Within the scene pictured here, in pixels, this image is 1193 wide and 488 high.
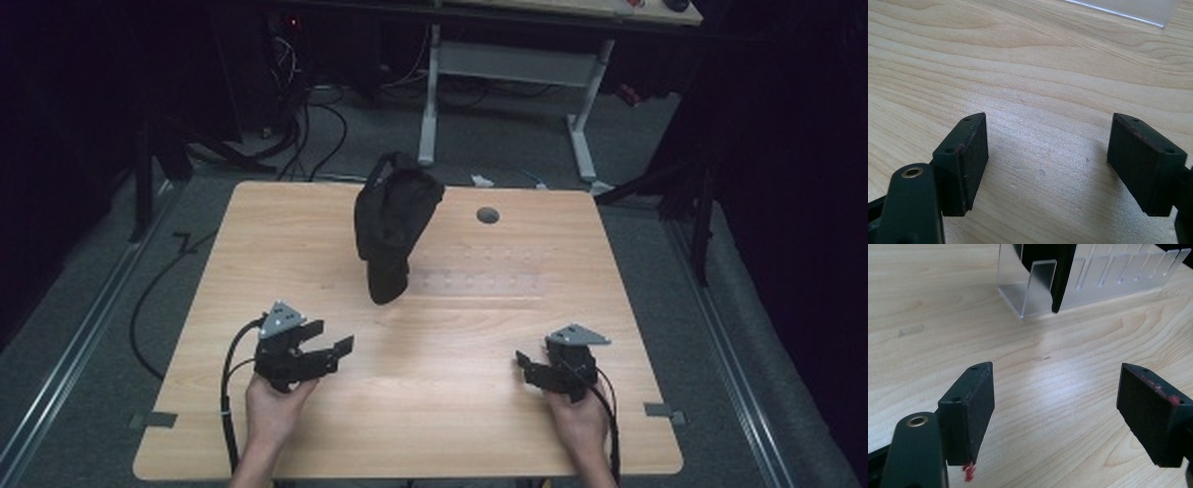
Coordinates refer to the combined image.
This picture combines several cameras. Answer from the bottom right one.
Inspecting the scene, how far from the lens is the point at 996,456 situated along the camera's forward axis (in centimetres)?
18.4

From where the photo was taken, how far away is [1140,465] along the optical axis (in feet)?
0.666

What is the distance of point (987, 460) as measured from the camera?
18.1 cm

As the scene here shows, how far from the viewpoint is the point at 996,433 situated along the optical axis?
0.195 m

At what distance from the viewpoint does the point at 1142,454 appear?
209 millimetres

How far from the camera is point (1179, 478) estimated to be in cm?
20.3
